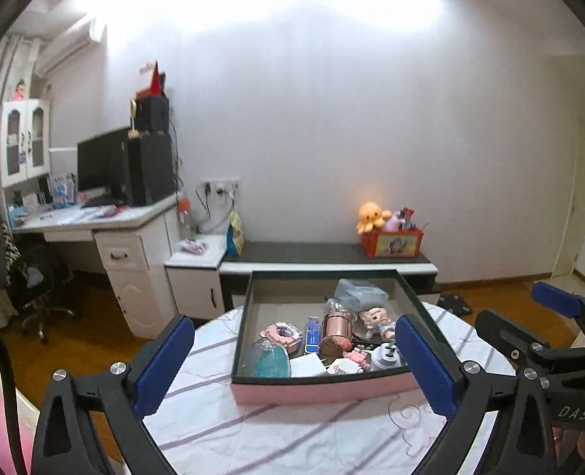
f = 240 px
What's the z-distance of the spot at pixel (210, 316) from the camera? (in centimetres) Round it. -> That's 121 centimetres.
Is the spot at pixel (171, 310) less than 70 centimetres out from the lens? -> No.
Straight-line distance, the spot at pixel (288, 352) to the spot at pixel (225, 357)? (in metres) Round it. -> 0.09 metres or so.
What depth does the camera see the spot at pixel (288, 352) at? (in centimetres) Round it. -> 30 centimetres.
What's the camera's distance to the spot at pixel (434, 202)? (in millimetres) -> About 1374 millimetres.
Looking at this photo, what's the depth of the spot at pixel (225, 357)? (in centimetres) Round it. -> It's 30 centimetres away.
